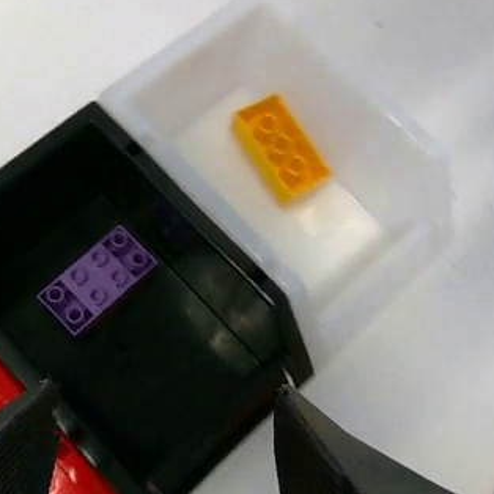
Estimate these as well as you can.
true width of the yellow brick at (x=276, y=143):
36 mm.
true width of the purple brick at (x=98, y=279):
31 mm.
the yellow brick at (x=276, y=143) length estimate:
67 mm.
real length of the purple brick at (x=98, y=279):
63 mm.
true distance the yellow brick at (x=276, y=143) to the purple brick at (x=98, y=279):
139 mm.
